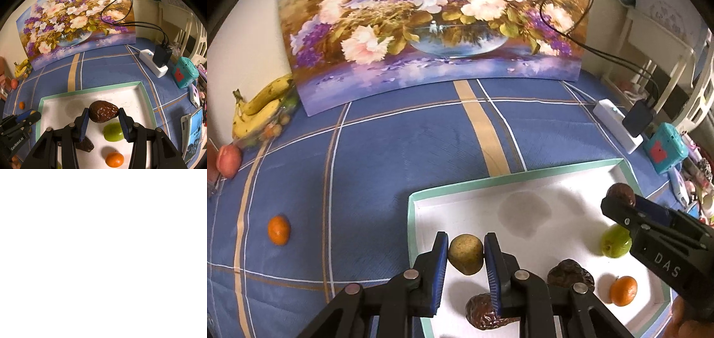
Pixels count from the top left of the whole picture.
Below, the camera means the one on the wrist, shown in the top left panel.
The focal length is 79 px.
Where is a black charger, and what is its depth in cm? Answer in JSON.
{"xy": [162, 56], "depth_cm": 15.8}
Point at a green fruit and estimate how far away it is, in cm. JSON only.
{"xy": [113, 131], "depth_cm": 12.1}
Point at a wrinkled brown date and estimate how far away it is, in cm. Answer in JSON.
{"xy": [103, 111], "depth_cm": 10.2}
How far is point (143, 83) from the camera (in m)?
0.200
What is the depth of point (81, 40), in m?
0.288
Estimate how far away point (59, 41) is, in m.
0.269
